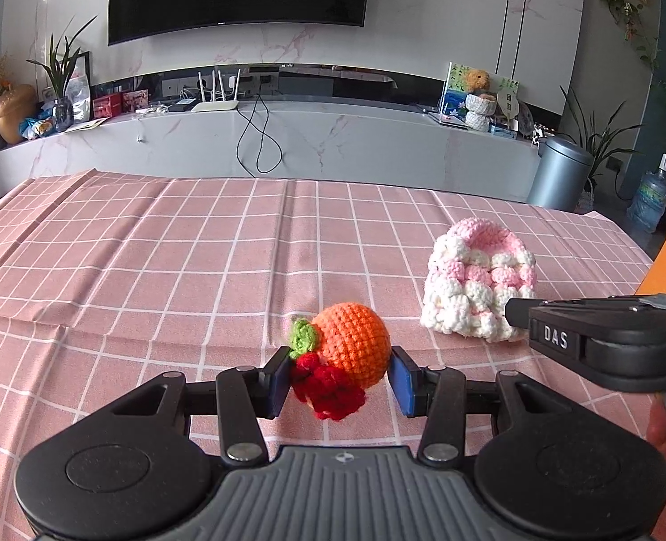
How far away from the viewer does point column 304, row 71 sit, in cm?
approx. 134.3 centimeters

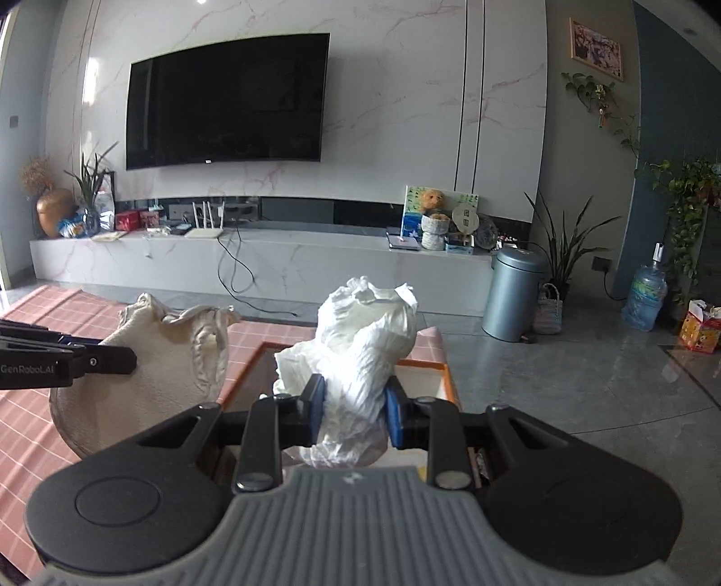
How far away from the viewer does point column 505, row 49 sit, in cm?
approx. 130.5 centimeters

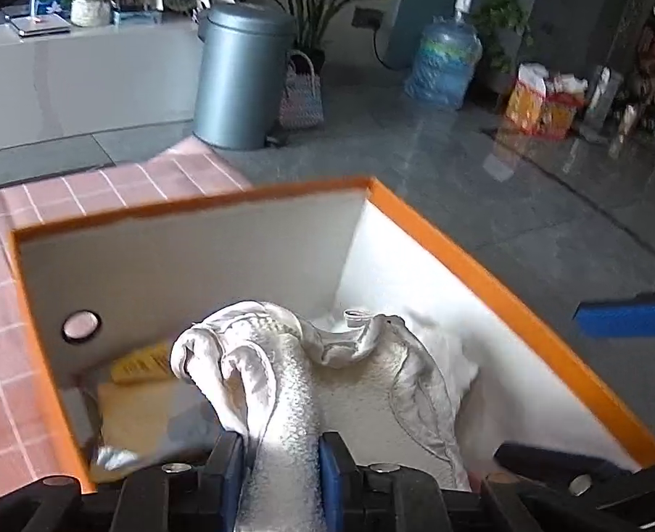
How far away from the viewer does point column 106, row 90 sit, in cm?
approx. 136.8 centimeters

